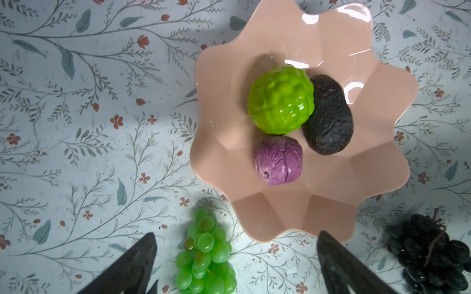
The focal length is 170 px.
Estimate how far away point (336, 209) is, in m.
0.199
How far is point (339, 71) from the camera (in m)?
0.206
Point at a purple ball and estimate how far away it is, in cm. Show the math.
Position in the image: (278, 153)
Endpoints: (255, 163), (302, 157)
Apparent size = sqrt((302 - 255)^2 + (163 - 157)^2) = 47 px
Real size ≈ 5.2 cm
Depth = focal length * real size / apparent size = 170 * 5.2 / 47 = 18.8 cm
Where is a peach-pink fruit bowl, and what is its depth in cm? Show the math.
Position in the image: (322, 43)
Endpoints: (199, 115), (393, 127)
Apparent size = sqrt((393 - 199)^2 + (127 - 115)^2) = 194 px
Real size ≈ 23.0 cm
Depth = focal length * real size / apparent size = 170 * 23.0 / 194 = 20.2 cm
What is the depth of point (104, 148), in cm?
22.1
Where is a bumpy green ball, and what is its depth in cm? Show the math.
Position in the image: (280, 103)
Endpoints: (264, 74), (298, 127)
Apparent size = sqrt((298 - 264)^2 + (127 - 74)^2) = 63 px
Real size ≈ 6.3 cm
Depth = focal length * real size / apparent size = 170 * 6.3 / 63 = 17.0 cm
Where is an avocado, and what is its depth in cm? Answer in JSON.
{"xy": [327, 128], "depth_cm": 18.3}
